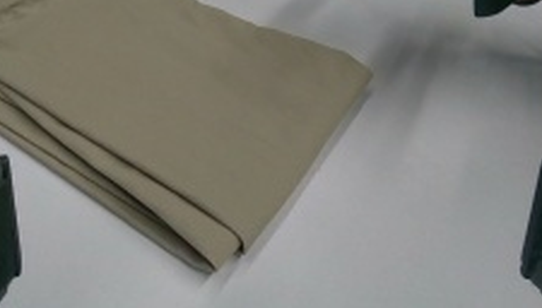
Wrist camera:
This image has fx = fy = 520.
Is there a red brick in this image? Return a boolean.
false

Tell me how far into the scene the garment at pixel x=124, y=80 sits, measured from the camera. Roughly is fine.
That's 12 inches.

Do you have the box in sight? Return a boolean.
false

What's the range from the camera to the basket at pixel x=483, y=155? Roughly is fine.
I can't find the basket in this picture.

